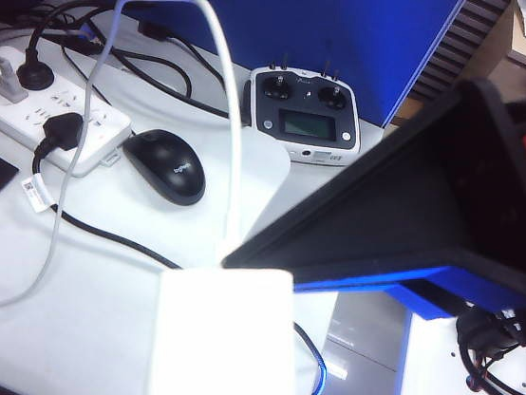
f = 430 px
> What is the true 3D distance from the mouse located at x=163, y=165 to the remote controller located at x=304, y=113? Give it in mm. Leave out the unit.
261
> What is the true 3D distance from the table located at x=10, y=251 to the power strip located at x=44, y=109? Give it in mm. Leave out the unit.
166
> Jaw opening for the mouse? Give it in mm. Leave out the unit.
61
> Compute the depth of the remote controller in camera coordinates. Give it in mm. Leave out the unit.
635
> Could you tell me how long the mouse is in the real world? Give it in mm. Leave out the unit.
101
